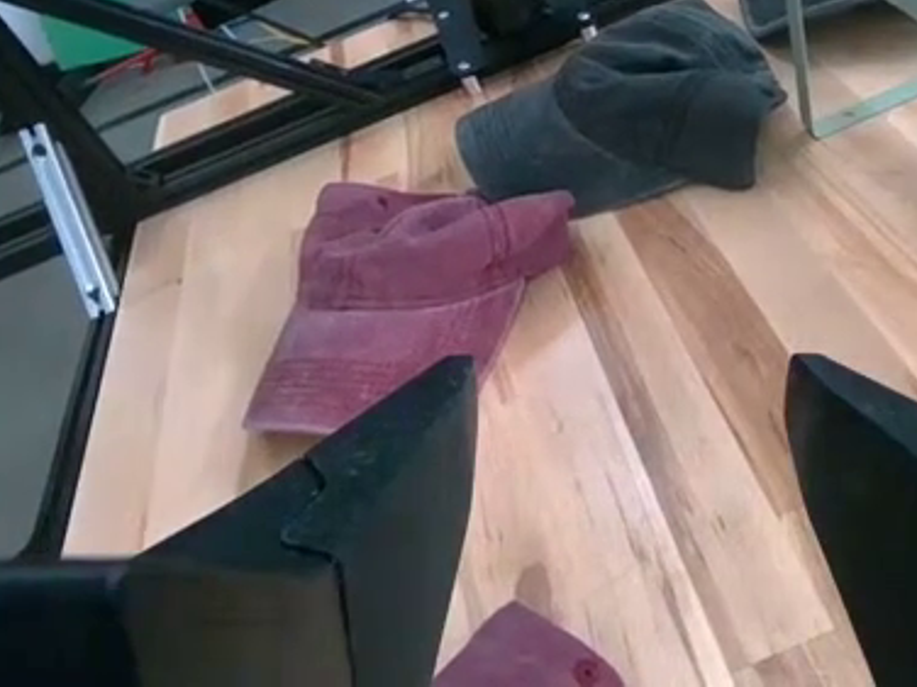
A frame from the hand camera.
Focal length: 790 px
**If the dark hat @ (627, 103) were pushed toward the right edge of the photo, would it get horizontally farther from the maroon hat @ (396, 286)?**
yes

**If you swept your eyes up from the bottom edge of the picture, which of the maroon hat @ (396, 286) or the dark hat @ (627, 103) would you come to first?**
the maroon hat

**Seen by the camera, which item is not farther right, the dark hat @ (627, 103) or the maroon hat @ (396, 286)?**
the maroon hat

